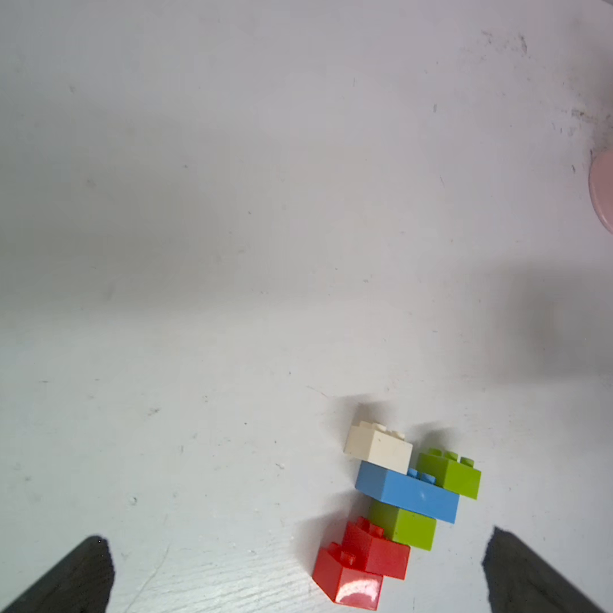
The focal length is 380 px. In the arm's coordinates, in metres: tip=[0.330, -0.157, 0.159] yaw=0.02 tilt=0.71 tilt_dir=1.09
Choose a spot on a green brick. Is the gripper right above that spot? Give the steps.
Green brick: at (408, 528)
Going straight down, the gripper lands at: (210, 461)
Offset right in the image ≈ 0.121 m
Offset up in the image ≈ -0.042 m
Image right, in the arm's axes = (cos(yaw), sin(yaw)) = (cos(0.02), sin(0.02)) = (1.000, 0.020)
Image up, in the arm's axes = (-sin(yaw), cos(yaw)) = (-0.020, 1.000)
Move = offset right × image right + offset up × image up = 0.121 × (1.000, 0.020) + (-0.042) × (-0.020, 1.000) = (0.122, -0.040) m
Target = tip + move = (0.330, -0.157) + (0.122, -0.040) = (0.452, -0.197) m
Length of the move = √(0.122² + (-0.040)²) = 0.128 m
Lined up (within 0.02 m)? 0.128 ≥ 0.02, so no
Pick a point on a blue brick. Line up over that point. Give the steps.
Blue brick: at (393, 488)
Going straight down, the gripper lands at: (210, 461)
Offset right in the image ≈ 0.110 m
Offset up in the image ≈ -0.017 m
Image right, in the arm's axes = (cos(yaw), sin(yaw)) = (cos(0.02), sin(0.02)) = (1.000, 0.020)
Image up, in the arm's axes = (-sin(yaw), cos(yaw)) = (-0.020, 1.000)
Move = offset right × image right + offset up × image up = 0.110 × (1.000, 0.020) + (-0.017) × (-0.020, 1.000) = (0.110, -0.015) m
Target = tip + move = (0.330, -0.157) + (0.110, -0.015) = (0.440, -0.172) m
Length of the move = √(0.110² + (-0.015)²) = 0.111 m
Lined up before the move (within 0.02 m)? 0.111 ≥ 0.02, so no
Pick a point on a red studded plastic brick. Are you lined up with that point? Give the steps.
Red studded plastic brick: at (351, 585)
Going straight down, the gripper lands at: (210, 461)
Offset right in the image ≈ 0.083 m
Offset up in the image ≈ -0.071 m
Image right, in the arm's axes = (cos(yaw), sin(yaw)) = (cos(0.02), sin(0.02)) = (1.000, 0.020)
Image up, in the arm's axes = (-sin(yaw), cos(yaw)) = (-0.020, 1.000)
Move = offset right × image right + offset up × image up = 0.083 × (1.000, 0.020) + (-0.071) × (-0.020, 1.000) = (0.084, -0.069) m
Target = tip + move = (0.330, -0.157) + (0.084, -0.069) = (0.414, -0.226) m
Length of the move = √(0.084² + (-0.069)²) = 0.109 m
Lined up (within 0.02 m)? 0.109 ≥ 0.02, so no
